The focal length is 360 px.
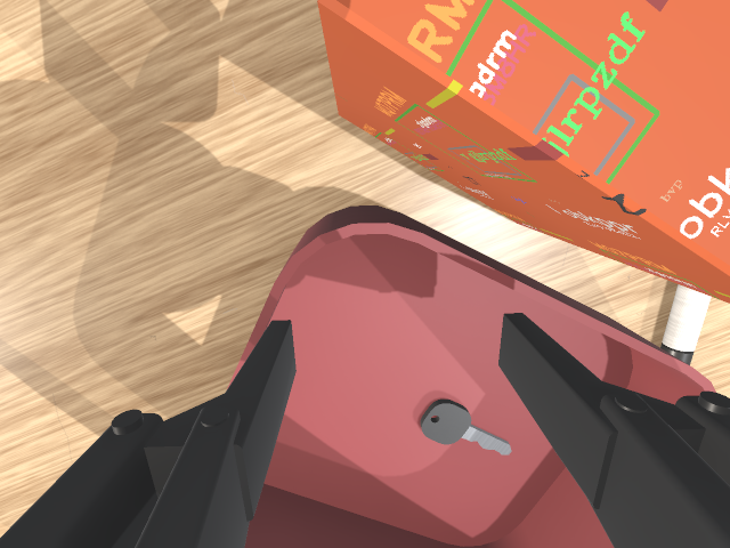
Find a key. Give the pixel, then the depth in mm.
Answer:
(457,427), 165 mm

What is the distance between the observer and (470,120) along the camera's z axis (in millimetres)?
46

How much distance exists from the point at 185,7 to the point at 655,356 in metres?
0.191

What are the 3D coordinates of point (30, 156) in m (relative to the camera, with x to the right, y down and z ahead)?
(-0.119, -0.041, 0.128)

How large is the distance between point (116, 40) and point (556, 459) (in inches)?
9.83

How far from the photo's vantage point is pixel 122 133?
0.418ft

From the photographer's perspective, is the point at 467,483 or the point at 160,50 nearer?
the point at 160,50

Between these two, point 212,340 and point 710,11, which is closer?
point 710,11

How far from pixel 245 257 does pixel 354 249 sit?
0.043m

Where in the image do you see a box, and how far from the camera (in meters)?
(558, 115), 0.040 meters

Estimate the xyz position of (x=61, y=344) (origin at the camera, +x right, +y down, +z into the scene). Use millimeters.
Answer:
(-126, 29, 150)

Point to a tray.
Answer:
(407,356)

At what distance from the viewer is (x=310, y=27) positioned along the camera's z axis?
0.120 metres

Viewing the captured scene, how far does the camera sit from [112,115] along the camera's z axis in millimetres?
125

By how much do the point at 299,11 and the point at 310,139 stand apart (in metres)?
0.040

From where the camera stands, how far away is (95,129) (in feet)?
0.415

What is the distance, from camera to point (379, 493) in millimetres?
179

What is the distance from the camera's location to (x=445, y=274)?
146mm

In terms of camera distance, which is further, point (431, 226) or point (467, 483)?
point (467, 483)

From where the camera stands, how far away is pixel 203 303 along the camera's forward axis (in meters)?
0.148
